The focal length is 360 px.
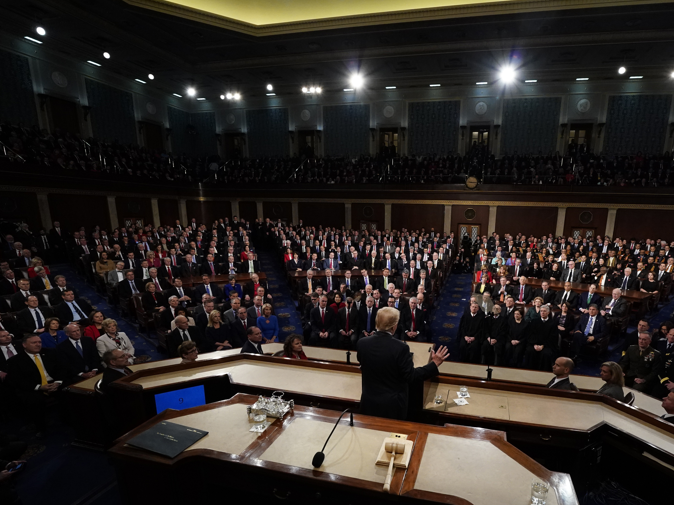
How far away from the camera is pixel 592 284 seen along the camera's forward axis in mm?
8455

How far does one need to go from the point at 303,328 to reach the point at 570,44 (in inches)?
596

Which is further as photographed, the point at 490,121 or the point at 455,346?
the point at 490,121

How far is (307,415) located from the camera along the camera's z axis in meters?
3.33

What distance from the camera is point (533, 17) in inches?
456

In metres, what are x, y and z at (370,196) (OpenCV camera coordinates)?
(1.98, -3.05, 19.49)

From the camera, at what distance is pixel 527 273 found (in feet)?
36.6

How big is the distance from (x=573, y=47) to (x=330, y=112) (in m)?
14.2

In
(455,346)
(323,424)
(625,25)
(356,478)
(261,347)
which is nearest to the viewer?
(356,478)

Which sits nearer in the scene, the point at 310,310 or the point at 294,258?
the point at 310,310

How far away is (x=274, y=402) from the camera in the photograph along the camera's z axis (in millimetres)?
3423

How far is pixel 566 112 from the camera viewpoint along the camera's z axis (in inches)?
701

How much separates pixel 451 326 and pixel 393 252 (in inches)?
204

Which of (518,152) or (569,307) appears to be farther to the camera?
(518,152)

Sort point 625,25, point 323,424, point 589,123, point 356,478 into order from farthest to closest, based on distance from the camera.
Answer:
1. point 589,123
2. point 625,25
3. point 323,424
4. point 356,478

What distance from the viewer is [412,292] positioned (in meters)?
9.71

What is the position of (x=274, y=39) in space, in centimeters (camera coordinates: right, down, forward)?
(-248, -910, 1599)

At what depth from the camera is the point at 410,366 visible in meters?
3.20

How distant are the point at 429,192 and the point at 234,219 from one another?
1102cm

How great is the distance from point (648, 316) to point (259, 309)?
32.6 feet

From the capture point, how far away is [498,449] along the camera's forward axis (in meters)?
2.66

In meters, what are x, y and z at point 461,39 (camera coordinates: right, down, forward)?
(5.34, -9.09, 14.37)

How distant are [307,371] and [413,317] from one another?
3.85 m
